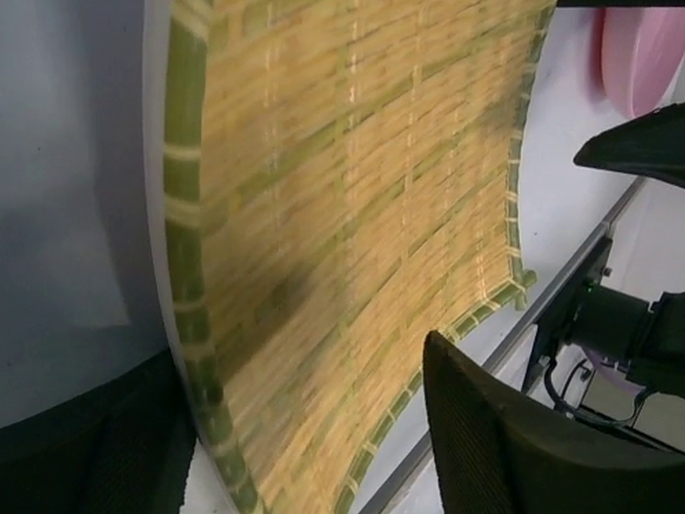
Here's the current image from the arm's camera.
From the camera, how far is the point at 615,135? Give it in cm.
Looks like 18.7 cm.

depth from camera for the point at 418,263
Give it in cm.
Looks like 22.5 cm.

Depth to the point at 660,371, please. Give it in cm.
44.5 cm from the camera.

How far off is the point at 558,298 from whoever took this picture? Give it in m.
I'd say 0.474 m.

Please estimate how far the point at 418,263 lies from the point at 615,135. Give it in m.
~0.085 m

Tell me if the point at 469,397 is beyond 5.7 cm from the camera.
yes

